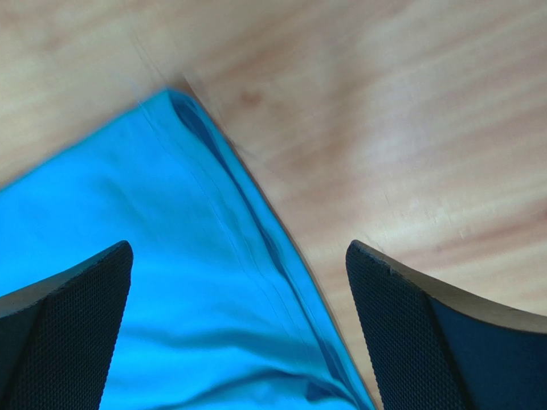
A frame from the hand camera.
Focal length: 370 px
distance from camera to pixel (216,235): 21 centimeters
measured depth of pixel (485,233): 20 centimeters
camera proximity pixel (245,350) vs pixel (533,148): pixel (533,148)
pixel (471,153) distance from viewpoint: 18 centimeters
